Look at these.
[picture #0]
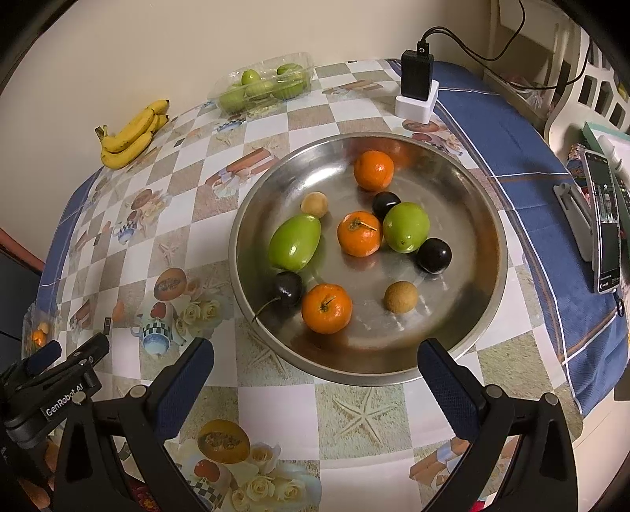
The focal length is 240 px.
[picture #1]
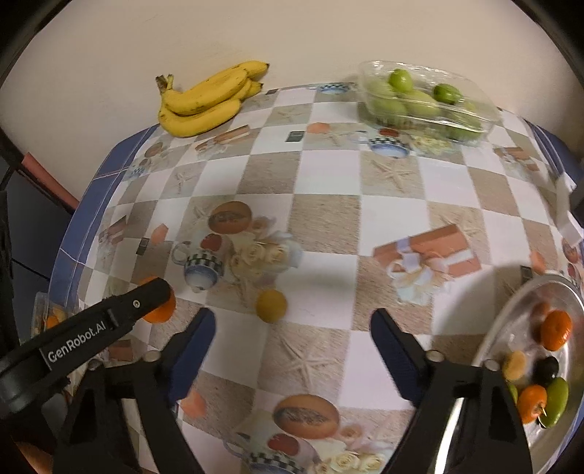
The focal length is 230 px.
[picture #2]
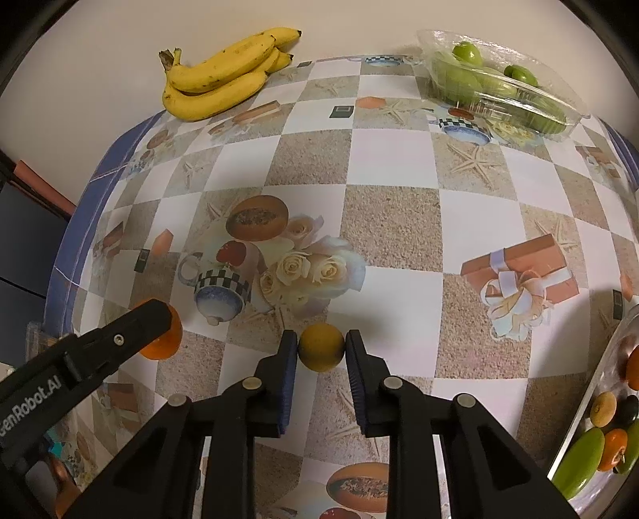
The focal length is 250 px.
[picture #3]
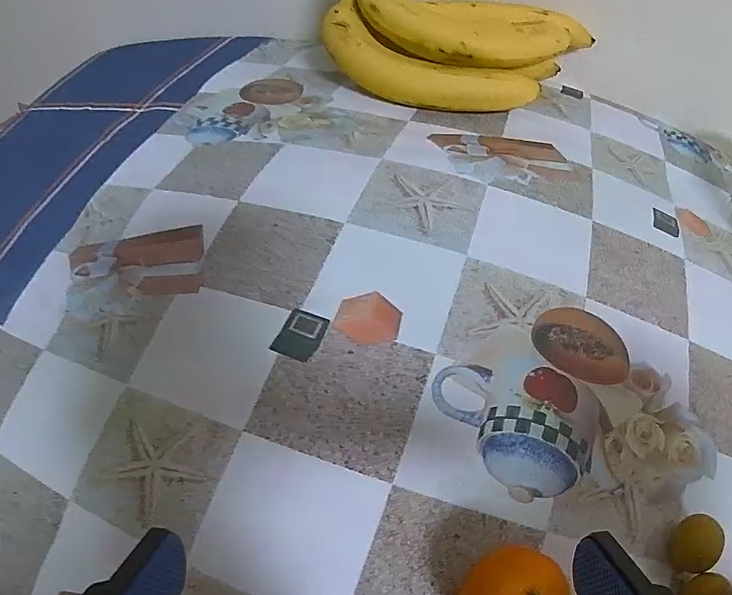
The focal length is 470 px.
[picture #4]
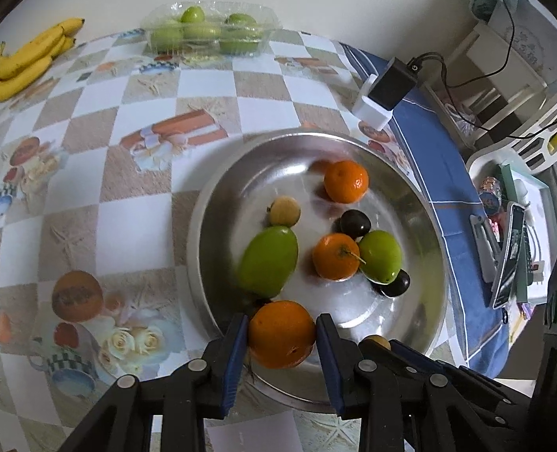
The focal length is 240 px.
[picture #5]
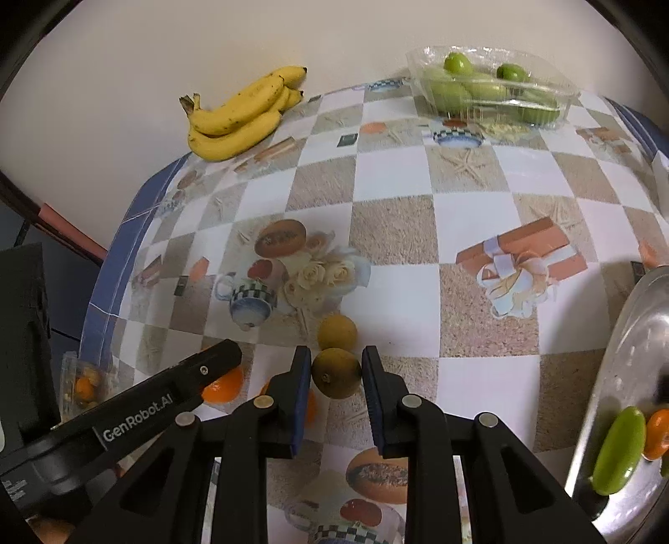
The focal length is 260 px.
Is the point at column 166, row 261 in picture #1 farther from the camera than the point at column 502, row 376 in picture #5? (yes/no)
yes

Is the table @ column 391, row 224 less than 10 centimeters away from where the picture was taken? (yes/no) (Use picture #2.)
no

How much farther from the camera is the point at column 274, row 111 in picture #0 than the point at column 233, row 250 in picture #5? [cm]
8.8 centimeters

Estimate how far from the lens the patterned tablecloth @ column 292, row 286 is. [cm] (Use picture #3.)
approximately 23.2 centimeters

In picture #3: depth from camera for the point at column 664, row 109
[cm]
approximately 35.5 centimeters

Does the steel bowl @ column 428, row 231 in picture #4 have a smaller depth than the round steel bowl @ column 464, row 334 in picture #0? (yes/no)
no

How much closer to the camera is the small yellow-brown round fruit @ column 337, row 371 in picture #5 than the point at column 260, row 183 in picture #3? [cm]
16.2 centimeters

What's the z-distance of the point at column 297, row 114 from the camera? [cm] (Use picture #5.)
approximately 32.4 centimeters

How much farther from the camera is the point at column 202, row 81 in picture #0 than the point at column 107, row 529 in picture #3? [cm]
22.1 centimeters

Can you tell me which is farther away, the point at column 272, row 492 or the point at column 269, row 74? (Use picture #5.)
the point at column 269, row 74

